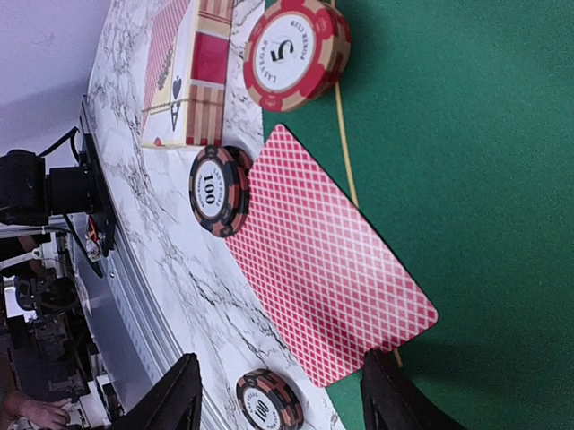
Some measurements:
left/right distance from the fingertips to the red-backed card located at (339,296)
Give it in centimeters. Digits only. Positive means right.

+1.9

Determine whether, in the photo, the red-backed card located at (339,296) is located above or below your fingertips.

above

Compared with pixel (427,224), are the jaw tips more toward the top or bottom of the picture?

bottom

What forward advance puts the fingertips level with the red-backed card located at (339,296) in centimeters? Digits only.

1.7

